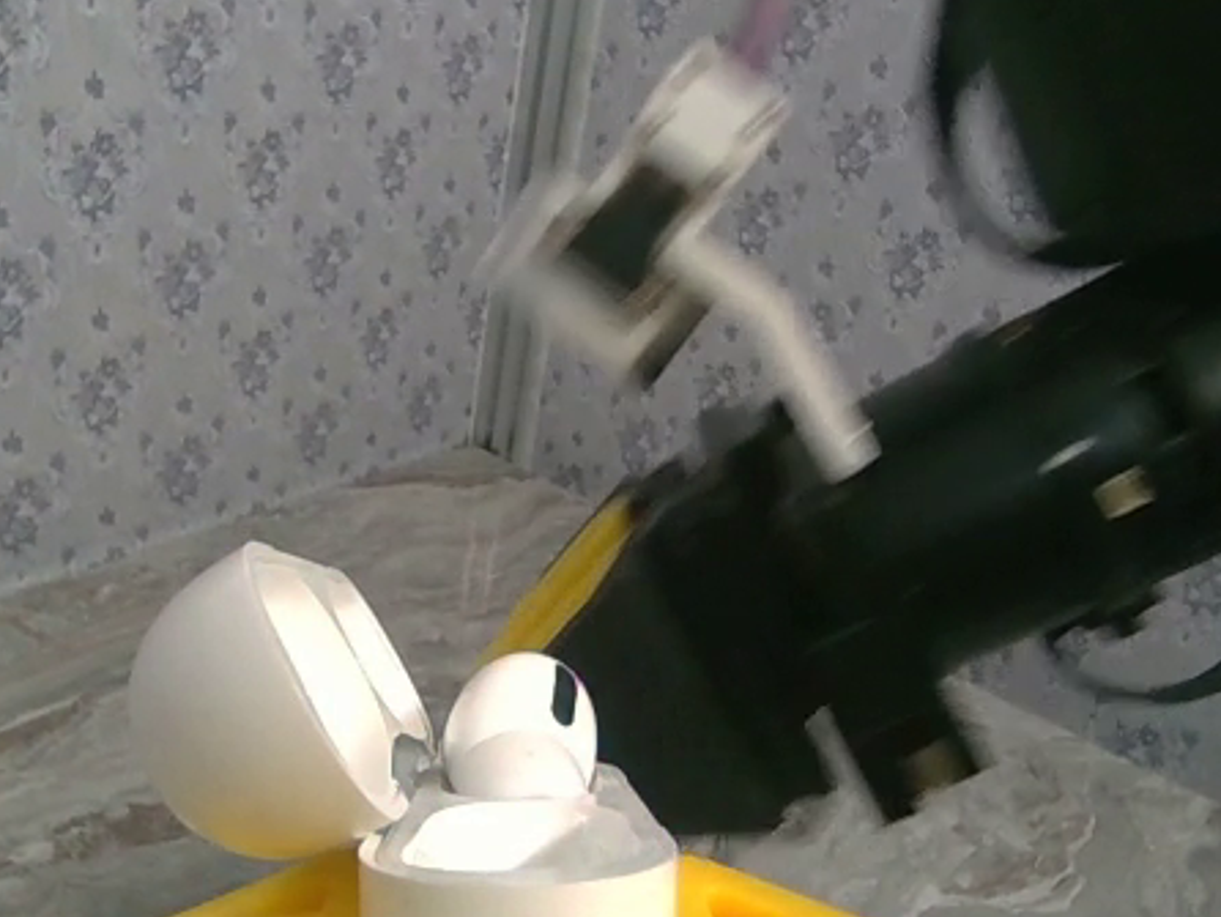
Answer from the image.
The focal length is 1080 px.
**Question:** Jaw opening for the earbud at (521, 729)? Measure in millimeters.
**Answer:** Just about 11 mm.

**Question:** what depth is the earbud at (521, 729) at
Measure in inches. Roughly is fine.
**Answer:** 3 in or so.

